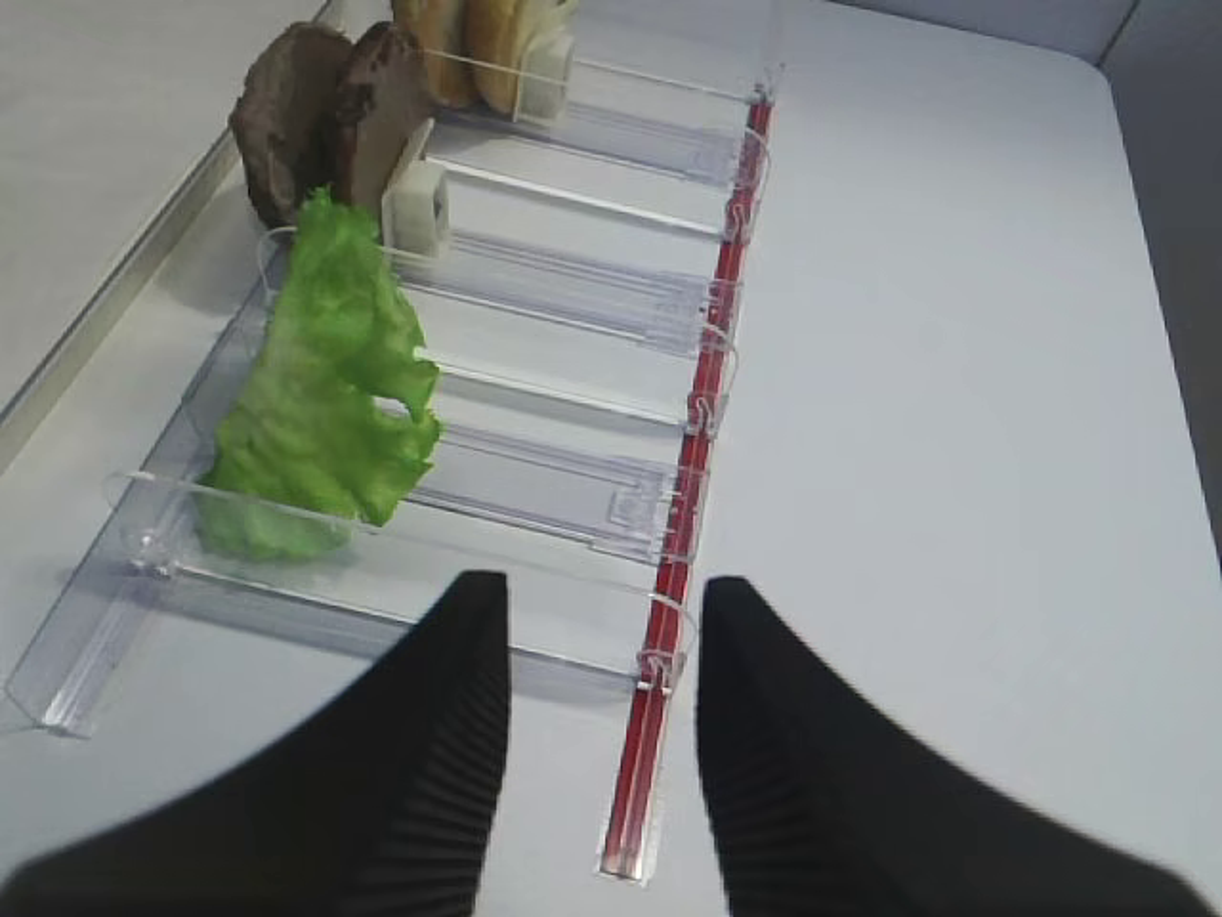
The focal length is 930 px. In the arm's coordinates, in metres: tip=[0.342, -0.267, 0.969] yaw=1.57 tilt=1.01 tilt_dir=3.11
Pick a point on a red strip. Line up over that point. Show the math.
Red strip: pixel (646, 721)
Spot straight below the gripper: (577, 885)
Gap right in the picture ≈ 0.020 m
Gap up in the picture ≈ 0.047 m
Picture right, in the arm's axes = (cos(yaw), sin(yaw)) = (cos(1.57), sin(1.57)) = (0.001, 1.000)
Picture up, in the arm's axes = (-sin(yaw), cos(yaw)) = (-1.000, 0.001)
Move = gap right × picture right + gap up × picture up = 0.020 × (0.001, 1.000) + 0.047 × (-1.000, 0.001) = (-0.047, 0.020) m
Target = tip + move = (0.342, -0.267) + (-0.047, 0.020) = (0.295, -0.247) m
Distance to move = √((-0.047)² + 0.020²) = 0.051 m
Lined up to begin with (within 0.02 m)? 0.051 ≥ 0.02, so no
